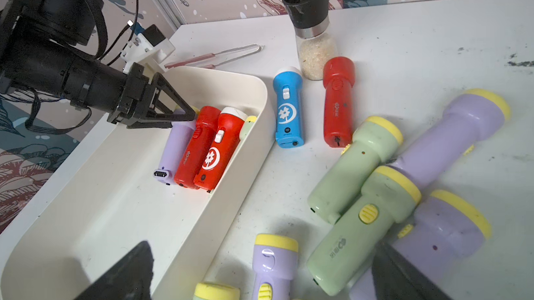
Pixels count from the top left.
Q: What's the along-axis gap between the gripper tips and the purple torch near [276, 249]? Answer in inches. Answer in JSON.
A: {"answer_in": 3.0}
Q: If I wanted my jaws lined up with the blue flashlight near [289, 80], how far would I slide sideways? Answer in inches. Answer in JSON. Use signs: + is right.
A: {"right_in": 1.5}
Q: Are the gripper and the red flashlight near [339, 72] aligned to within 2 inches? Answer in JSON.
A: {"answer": false}
